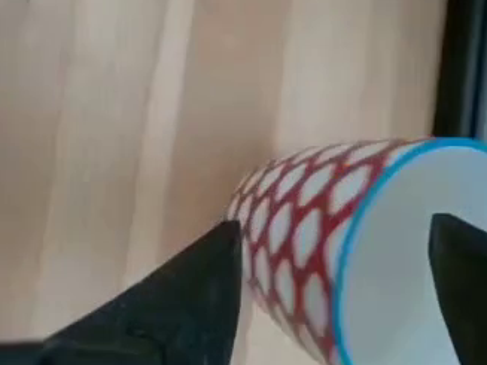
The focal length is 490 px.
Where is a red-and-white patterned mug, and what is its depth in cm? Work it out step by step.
Location: (332, 207)
Edge pixels: (323, 363), (426, 140)
Span in the image = sqrt((426 - 323)**2 + (363 - 140)**2) = 246 px
True span ~ 6.6 cm
Distance = focal length * true span / span in the image = 490 * 6.6 / 246 = 13.1 cm
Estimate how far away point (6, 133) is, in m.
0.176
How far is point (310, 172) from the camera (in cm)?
15.8
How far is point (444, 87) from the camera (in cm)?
27.3
